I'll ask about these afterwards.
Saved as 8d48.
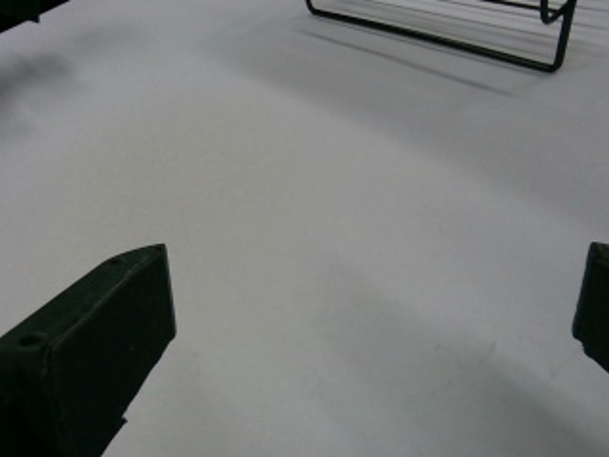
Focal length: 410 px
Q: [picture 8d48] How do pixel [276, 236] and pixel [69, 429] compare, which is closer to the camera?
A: pixel [69, 429]
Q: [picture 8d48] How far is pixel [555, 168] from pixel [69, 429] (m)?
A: 0.186 m
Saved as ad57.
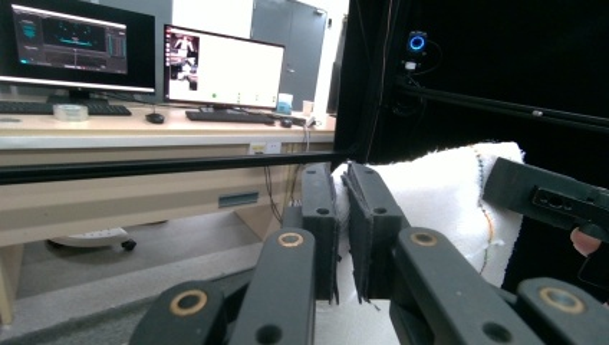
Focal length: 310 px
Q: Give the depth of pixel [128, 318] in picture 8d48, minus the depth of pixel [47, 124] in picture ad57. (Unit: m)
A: -0.961 m
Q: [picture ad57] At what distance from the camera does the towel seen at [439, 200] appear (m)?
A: 0.136 m
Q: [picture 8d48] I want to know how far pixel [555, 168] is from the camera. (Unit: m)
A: 0.169 m
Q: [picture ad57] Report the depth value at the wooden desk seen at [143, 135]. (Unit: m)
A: 1.155 m
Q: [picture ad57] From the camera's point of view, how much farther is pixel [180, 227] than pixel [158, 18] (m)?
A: 0.265 m
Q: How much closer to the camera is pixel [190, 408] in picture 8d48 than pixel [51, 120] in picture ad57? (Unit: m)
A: 0.933 m
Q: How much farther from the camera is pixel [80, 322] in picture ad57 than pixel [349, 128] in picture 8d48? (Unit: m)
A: 0.955 m
